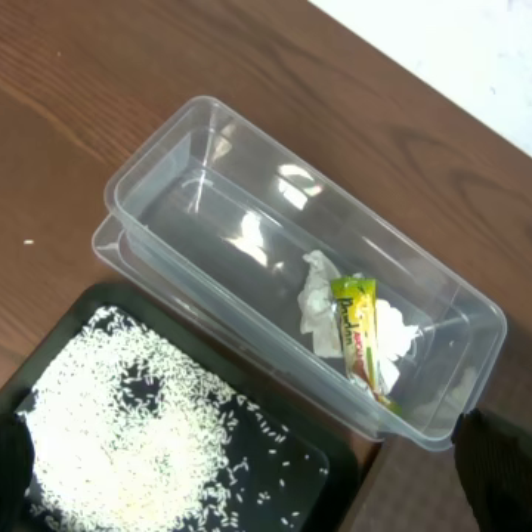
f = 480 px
Q1. The black tray at 316,494 - right of the hand or not? (yes/no)
A1. Yes

Q2. How far is the black tray at 316,494 beyond where the jaws currently end, along the gripper axis? No need to be exact.
A2. ~21 cm

Q3. In the gripper's own frame, where vertically is the black tray at 316,494 compared with the gripper's line of pointing? No need to be exact.
A3. 28 cm down

